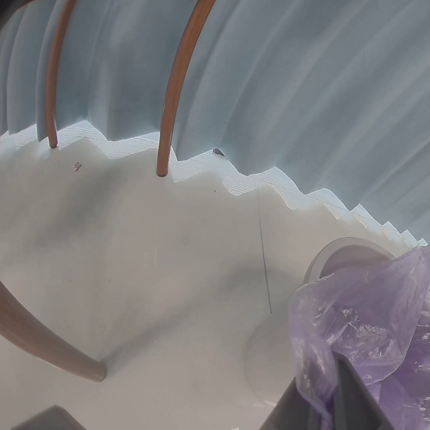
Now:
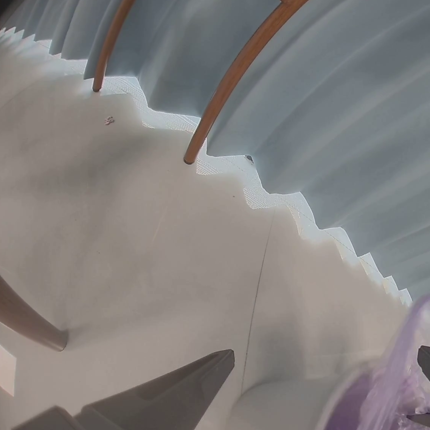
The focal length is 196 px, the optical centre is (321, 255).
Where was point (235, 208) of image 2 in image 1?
[220, 200]
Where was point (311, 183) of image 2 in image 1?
[282, 154]
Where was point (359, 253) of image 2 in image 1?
[349, 207]
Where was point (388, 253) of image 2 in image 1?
[378, 200]
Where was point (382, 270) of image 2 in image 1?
[378, 219]
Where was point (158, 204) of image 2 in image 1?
[148, 220]
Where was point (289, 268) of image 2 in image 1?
[288, 239]
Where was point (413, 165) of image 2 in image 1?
[372, 106]
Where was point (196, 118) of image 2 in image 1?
[155, 133]
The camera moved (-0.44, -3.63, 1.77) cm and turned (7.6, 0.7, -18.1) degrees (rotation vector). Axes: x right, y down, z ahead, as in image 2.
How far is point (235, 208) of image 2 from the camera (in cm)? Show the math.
Match in image 1: (220, 200)
Lens distortion: too large to triangulate
Depth by eye ≈ 44.0 cm
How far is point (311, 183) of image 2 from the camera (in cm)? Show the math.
Match in image 1: (282, 154)
Lens distortion: too large to triangulate
Depth by eye ≈ 57.5 cm
